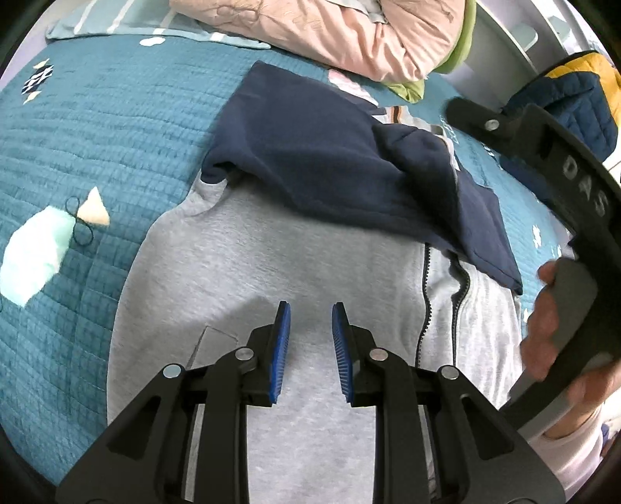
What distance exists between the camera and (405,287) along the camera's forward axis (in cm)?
18.7

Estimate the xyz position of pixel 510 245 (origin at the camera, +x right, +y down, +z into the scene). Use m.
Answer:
(0.385, -0.007, 0.341)

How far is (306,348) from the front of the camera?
13.7 cm

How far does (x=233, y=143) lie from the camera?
5.74 inches

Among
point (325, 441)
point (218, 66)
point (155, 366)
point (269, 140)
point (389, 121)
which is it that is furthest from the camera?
point (389, 121)

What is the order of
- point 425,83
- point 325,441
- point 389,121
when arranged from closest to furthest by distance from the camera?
point 325,441 → point 389,121 → point 425,83

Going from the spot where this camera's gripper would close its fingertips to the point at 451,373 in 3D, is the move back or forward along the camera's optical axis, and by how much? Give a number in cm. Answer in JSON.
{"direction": "back", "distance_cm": 7.0}

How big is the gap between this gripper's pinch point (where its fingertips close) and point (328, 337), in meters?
0.029

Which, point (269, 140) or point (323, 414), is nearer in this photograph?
point (323, 414)

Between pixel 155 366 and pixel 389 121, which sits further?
pixel 389 121

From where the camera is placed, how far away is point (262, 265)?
5.70 inches

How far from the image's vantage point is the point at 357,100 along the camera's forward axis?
0.874ft

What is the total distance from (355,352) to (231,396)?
45 millimetres

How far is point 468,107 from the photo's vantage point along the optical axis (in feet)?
0.280

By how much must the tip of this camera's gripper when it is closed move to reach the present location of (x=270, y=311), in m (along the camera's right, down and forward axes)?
(-0.024, 0.002, 0.006)

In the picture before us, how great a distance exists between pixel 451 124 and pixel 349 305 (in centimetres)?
13.1

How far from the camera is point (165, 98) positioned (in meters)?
0.167

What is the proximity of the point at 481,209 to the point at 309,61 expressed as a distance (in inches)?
13.73

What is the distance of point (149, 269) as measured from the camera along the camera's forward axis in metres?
0.115

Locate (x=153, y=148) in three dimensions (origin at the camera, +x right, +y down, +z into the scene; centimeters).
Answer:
(-12.7, -8.1, 14.7)

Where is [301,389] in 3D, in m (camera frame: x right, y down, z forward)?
(-0.006, 0.086, 0.127)

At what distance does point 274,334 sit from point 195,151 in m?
0.154

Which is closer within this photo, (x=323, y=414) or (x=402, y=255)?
(x=323, y=414)

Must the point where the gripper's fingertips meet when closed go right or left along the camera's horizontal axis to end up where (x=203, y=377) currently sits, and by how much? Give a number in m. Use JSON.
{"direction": "left", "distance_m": 0.036}

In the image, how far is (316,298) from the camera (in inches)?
5.96

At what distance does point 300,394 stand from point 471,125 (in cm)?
17.7

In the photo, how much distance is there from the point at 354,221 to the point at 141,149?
184mm
